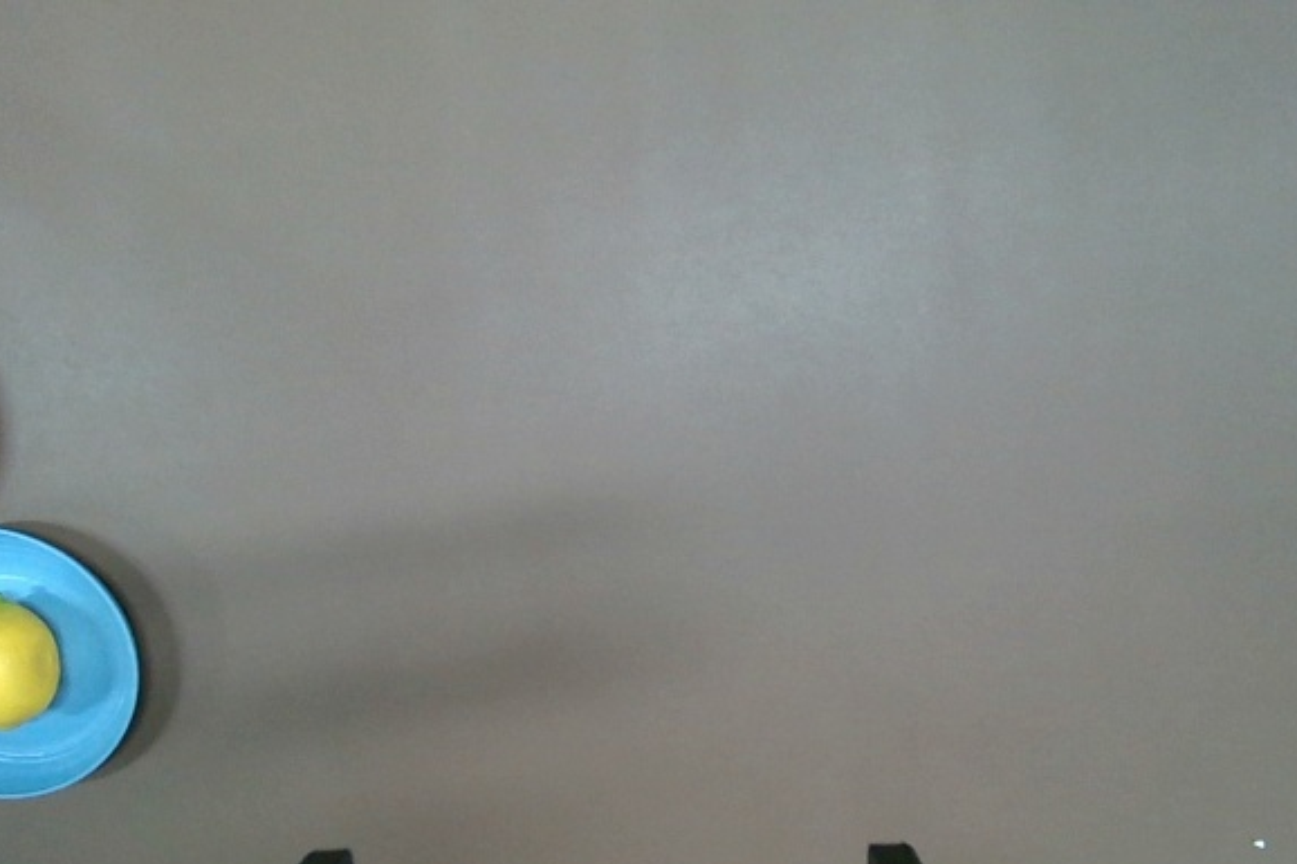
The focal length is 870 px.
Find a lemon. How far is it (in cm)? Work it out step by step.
Pixel: (5, 667)
Edges: (4, 598), (4, 728)
Apparent span = 728 - 598 = 130 px
Real span: about 8.9 cm
Distance from the camera = focal length * real span / apparent span = 870 * 8.9 / 130 = 59.6 cm
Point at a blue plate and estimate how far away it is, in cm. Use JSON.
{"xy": [54, 750], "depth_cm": 63.3}
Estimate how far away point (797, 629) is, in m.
0.639
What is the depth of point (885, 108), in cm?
57.2
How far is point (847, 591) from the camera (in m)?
0.634
